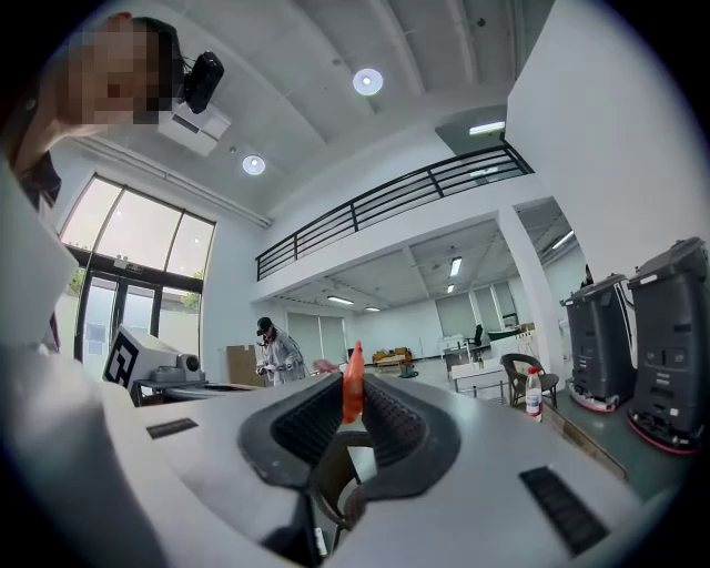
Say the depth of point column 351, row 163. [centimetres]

312.8 cm.

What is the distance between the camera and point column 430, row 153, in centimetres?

244.7 cm.

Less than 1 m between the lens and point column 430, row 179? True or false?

False.

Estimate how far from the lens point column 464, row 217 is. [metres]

1.831 m.

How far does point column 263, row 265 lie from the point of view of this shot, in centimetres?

391.5 cm.

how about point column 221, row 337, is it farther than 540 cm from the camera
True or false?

False.

